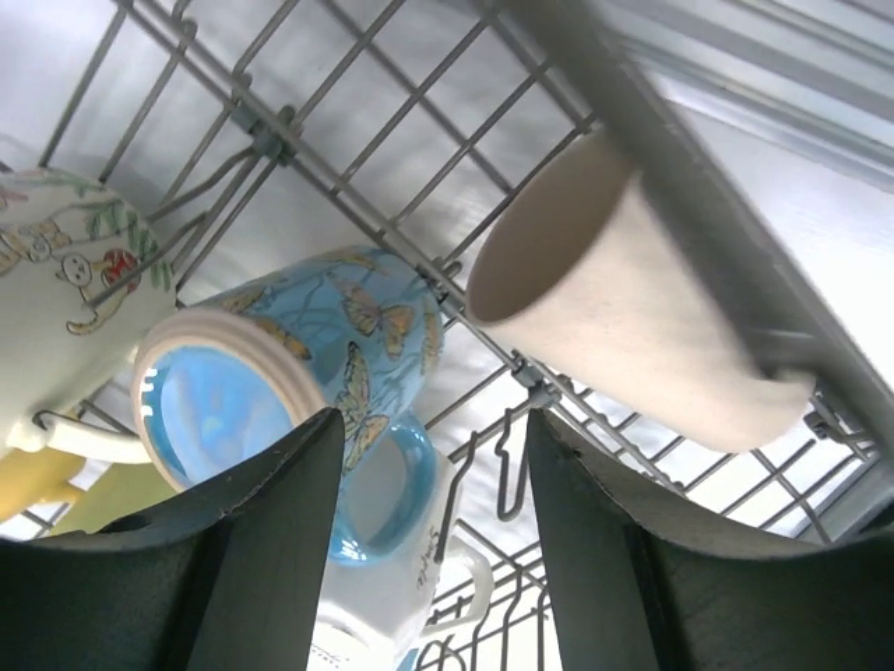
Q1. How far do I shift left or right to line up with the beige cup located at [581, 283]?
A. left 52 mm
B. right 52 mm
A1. B

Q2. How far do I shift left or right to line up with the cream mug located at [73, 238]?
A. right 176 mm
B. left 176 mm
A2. B

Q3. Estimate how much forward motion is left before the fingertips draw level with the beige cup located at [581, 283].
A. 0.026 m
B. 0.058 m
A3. B

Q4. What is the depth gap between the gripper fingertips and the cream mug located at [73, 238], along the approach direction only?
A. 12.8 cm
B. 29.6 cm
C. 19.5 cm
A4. A

